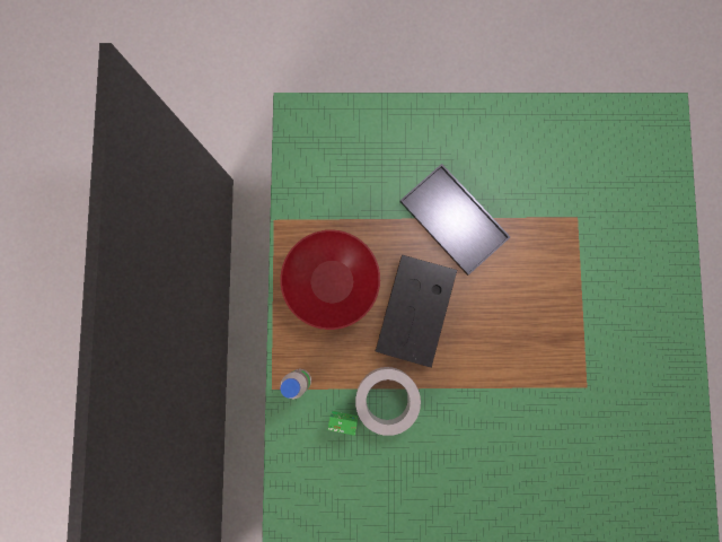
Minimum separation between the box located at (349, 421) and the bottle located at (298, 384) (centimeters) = 6
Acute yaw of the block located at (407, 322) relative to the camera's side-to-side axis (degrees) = 74
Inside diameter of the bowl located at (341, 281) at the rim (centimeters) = 17
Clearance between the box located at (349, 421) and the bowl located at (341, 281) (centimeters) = 14
